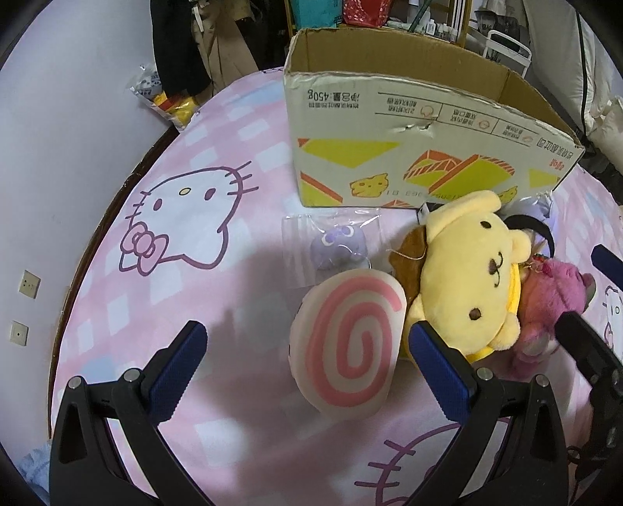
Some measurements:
Is pixel (453,299) in front of pixel (242,165), as seen from the camera? Answer: Yep
Let me know the depth of pixel (102,222). Report lengths in millimeters. No need to be exact. Answer: Roughly 724 millimetres
How much distance separates the camera from pixel (327,128), in millimeters? No need to be exact. Answer: Roughly 117 millimetres
whats closer to the camera pixel (124,271) or pixel (388,179) Answer: Pixel (388,179)
So how far away from us is pixel (245,232) in this picture, in millimeters? No need to be exact. Answer: Roughly 189 millimetres
How distant is pixel (453,299) from pixel (388,179), in millimeters? No need to be exact. Answer: Roughly 93 millimetres
